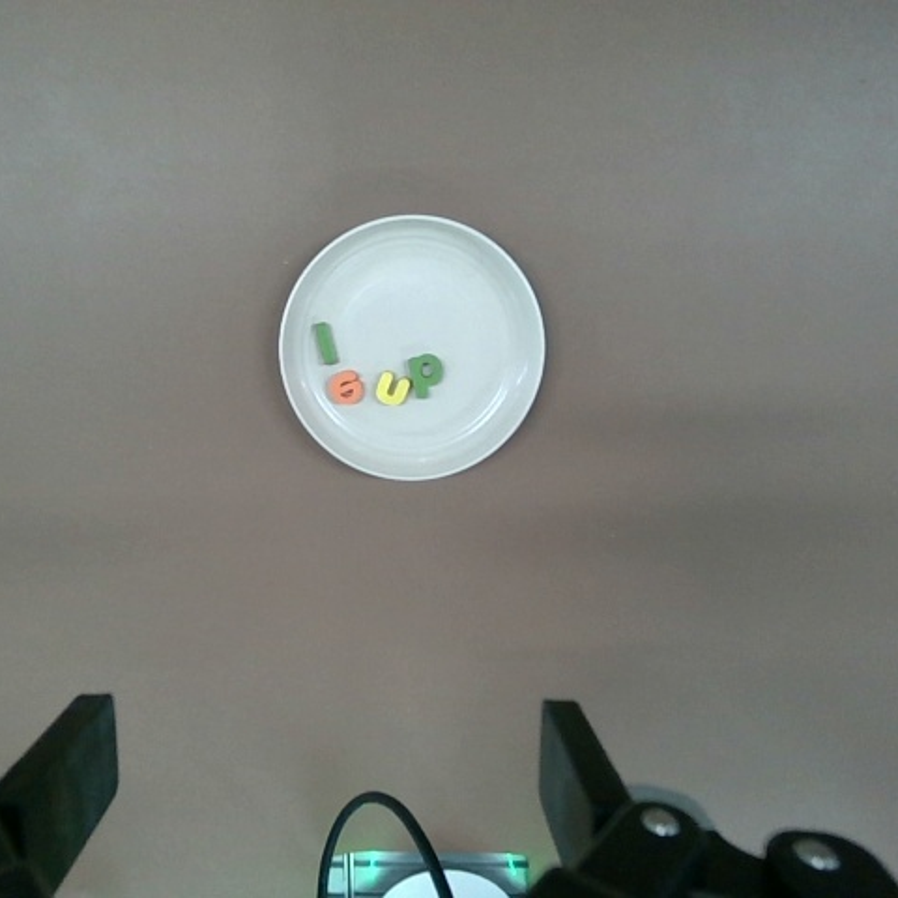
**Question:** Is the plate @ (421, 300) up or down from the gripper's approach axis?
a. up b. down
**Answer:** a. up

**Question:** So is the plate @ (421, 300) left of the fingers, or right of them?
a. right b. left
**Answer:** a. right

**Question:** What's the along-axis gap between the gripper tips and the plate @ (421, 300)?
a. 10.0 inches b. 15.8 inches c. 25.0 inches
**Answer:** b. 15.8 inches

